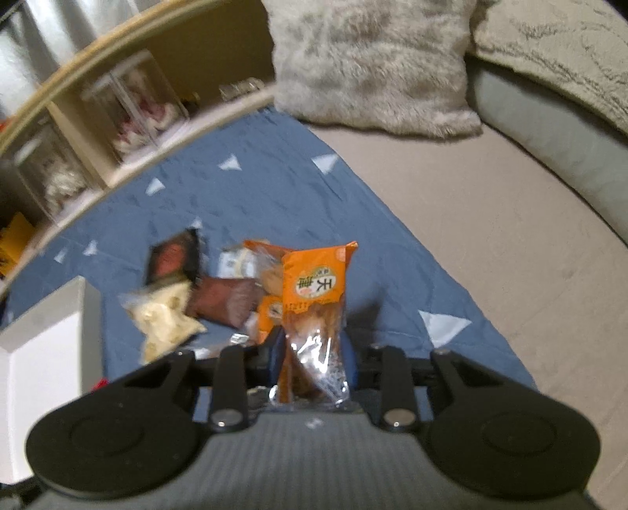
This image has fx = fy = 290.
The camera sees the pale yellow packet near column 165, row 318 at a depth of 283 millimeters.
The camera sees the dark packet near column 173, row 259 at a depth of 317 millimeters.
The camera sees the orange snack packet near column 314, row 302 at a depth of 156 millimeters.
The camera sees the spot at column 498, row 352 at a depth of 194 millimeters.
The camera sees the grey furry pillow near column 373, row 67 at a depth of 339 millimeters.
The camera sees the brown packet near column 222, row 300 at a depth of 287 millimeters.
